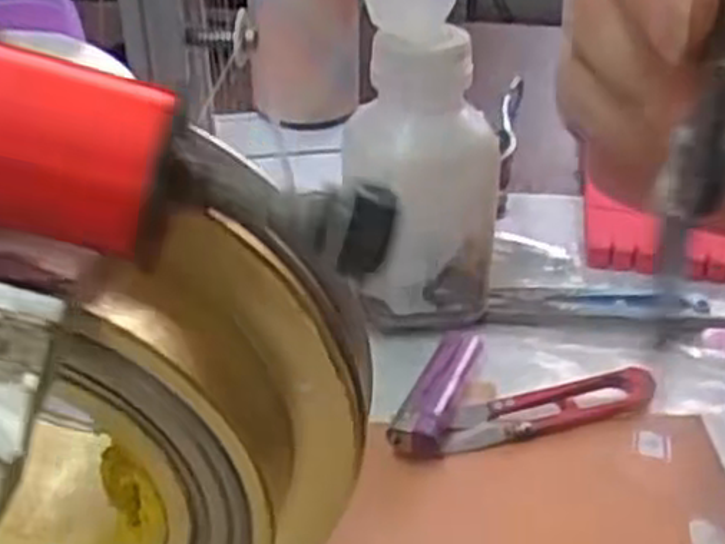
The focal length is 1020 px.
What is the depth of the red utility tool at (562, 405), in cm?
40.4
